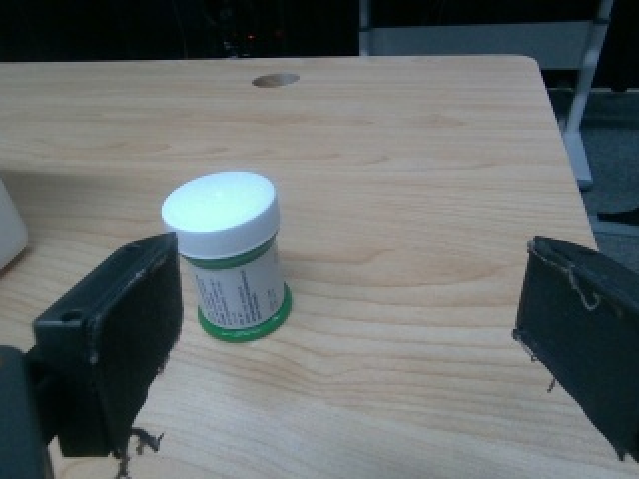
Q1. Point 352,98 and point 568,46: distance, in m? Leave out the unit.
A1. 1.233

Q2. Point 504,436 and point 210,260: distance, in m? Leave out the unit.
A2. 0.107

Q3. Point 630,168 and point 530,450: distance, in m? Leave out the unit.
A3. 1.537

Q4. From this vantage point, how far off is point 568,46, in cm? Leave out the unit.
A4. 129.0

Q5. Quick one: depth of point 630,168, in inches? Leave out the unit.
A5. 53.1

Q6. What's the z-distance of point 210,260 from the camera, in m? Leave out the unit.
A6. 0.144

